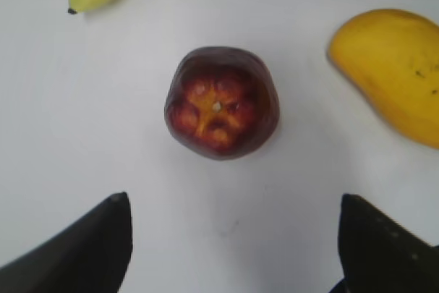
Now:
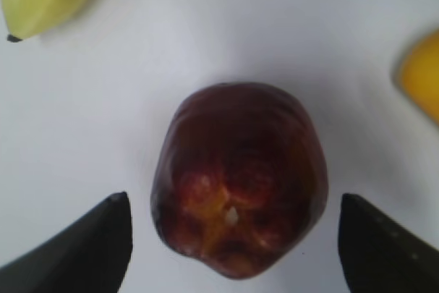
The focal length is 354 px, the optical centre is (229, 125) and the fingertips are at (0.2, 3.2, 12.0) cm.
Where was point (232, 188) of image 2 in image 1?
[218, 90]
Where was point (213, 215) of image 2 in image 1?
[206, 106]
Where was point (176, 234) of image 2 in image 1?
[183, 114]
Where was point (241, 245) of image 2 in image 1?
[222, 124]
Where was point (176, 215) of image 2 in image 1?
[184, 104]
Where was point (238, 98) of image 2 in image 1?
[218, 49]
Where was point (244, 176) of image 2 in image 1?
[225, 83]
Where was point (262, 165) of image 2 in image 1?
[236, 77]
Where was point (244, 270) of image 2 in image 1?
[224, 140]
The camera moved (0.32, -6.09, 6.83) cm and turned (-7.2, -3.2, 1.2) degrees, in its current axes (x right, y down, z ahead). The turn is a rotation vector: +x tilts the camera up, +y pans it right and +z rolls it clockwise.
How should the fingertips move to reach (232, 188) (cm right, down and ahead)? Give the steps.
Match in image 1: (218, 90)
Lens distortion: small
Without the rotation = (218, 90) rotated by (7.2, 3.2, -1.2) degrees = (237, 44)
Disparity in y = 44 - 188 = -144 px
Pixels from centre = 44 - 125 = -81 px
Depth = (focal length × move down - pixels from centre × move ahead) / disparity = (354 × (-6.09) - (-81) × 6.83) / (-144) = (-2155.86 - (-553.23)) / (-144) = -1602.63 / (-144) = 11.1 cm
Right of the camera = (x - centre x) × depth / focal length = (232 - 229) × 11.1 / 354 = 0.1 cm
Down from the camera = (y - centre y) × depth / focal length = (188 - 125) × 11.1 / 354 = 2.0 cm
From the fingertips = (right, down, depth) - fingertips = (0.1, 2.0, 11.1) - (0.2, 3.2, 12.0) = (-0.1, -1.2, -0.9) cm
Between the fingers? maybe
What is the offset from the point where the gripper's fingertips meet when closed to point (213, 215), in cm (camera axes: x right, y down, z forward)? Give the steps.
Match in image 1: (206, 106)
Lens distortion: small
Without the rotation = (206, 106) rotated by (7.2, 3.2, -1.2) degrees = (225, 61)
Disparity in y = 61 - 215 = -154 px
Pixels from centre = 61 - 125 = -64 px
Depth = (focal length × move down - pixels from centre × move ahead) / disparity = (354 × (-6.09) - (-64) × 6.83) / (-154) = (-2155.86 - (-437.12)) / (-154) = -1718.74 / (-154) = 11.2 cm
Right of the camera = (x - centre x) × depth / focal length = (213 - 229) × 11.2 / 354 = -0.5 cm
Down from the camera = (y - centre y) × depth / focal length = (215 - 125) × 11.2 / 354 = 2.8 cm
From the fingertips = (right, down, depth) - fingertips = (-0.5, 2.8, 11.2) - (0.2, 3.2, 12.0) = (-0.7, -0.4, -0.8) cm
Between the fingers? yes
